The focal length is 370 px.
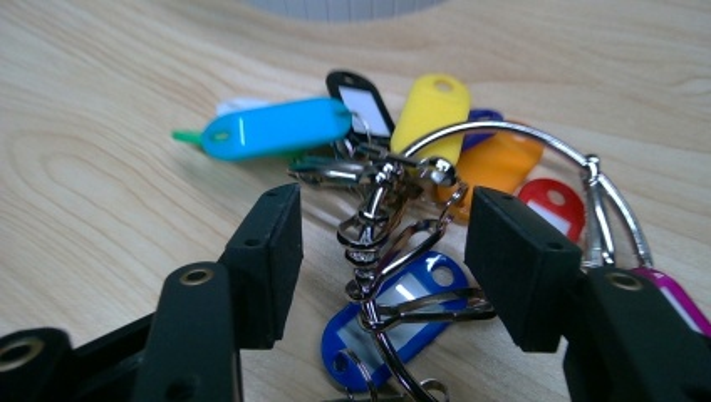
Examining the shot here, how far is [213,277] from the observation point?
0.206ft

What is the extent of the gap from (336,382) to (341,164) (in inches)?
2.42

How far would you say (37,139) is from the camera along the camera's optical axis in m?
0.145

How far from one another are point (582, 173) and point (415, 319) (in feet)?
0.244

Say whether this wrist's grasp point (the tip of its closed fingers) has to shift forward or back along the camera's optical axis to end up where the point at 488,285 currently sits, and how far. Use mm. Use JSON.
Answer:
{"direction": "back", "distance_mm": 27}

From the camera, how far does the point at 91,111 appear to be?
0.150m

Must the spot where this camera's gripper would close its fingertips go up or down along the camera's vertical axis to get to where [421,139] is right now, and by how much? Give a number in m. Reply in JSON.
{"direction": "up", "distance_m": 0.026}

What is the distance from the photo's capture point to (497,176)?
12.4 centimetres

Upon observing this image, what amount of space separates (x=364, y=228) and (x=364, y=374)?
0.126 feet

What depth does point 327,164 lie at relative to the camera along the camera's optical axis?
0.113m

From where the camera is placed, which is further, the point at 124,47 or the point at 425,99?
the point at 124,47

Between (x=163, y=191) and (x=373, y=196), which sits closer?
(x=373, y=196)

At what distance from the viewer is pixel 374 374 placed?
97 millimetres

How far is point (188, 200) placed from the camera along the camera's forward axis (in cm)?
12.9

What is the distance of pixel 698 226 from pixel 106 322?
18.8cm

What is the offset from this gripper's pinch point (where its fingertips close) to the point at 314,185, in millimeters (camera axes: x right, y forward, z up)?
(-22, 7, 12)

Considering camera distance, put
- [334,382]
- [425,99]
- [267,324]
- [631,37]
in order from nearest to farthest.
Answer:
[267,324], [334,382], [425,99], [631,37]

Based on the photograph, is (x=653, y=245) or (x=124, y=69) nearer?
(x=653, y=245)

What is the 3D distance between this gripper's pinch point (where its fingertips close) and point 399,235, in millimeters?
8

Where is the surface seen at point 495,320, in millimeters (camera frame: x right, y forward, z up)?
(41, 105, -35)

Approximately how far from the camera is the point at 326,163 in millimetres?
114

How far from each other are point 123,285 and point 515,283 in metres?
0.114

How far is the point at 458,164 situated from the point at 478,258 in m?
0.046

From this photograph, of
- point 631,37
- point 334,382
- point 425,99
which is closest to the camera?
point 334,382

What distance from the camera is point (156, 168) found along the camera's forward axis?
5.34 inches

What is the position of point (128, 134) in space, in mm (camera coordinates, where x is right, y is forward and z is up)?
(-90, 144, 26)

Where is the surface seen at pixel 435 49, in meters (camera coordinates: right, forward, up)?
(0.035, 0.158, 0.066)
